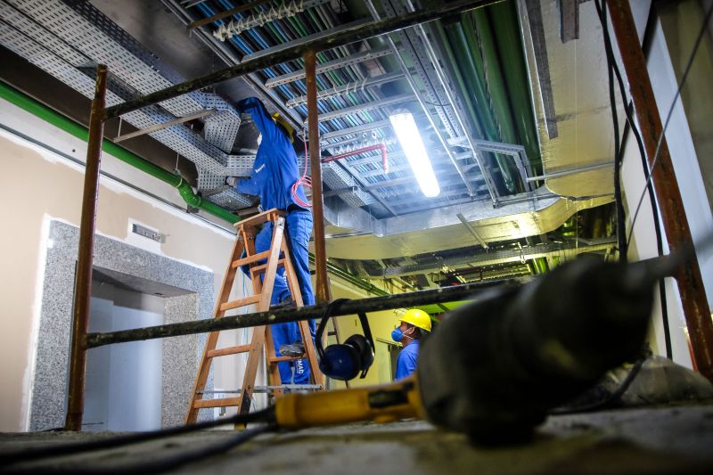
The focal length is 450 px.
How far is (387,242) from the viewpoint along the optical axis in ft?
21.2

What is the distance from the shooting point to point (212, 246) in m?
5.00

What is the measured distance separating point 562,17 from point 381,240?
4.26 metres

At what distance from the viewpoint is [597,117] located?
3.26m

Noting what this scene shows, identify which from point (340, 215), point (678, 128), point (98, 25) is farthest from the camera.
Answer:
point (340, 215)

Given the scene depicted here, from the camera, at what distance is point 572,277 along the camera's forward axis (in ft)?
1.34

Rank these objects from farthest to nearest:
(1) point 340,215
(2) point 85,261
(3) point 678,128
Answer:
(1) point 340,215 → (3) point 678,128 → (2) point 85,261

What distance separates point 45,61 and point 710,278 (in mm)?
4024

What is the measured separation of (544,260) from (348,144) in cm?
565

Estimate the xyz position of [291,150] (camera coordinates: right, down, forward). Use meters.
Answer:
(-0.58, -0.78, 4.05)

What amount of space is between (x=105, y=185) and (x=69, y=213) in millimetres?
429

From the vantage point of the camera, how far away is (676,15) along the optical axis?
193 centimetres

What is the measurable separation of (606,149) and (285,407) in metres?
3.87

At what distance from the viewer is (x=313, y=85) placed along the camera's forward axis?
1.48m

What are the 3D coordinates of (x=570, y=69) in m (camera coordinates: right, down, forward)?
(1.34, -1.05, 2.82)

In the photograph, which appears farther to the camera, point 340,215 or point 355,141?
point 340,215

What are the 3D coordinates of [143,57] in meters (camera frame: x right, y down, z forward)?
(-1.45, -1.23, 3.08)

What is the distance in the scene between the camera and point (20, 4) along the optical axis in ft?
8.53

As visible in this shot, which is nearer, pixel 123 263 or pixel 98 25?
pixel 98 25

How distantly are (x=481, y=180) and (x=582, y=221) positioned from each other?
232cm

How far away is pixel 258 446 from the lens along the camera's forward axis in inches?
26.1

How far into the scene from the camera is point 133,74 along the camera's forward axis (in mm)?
3209
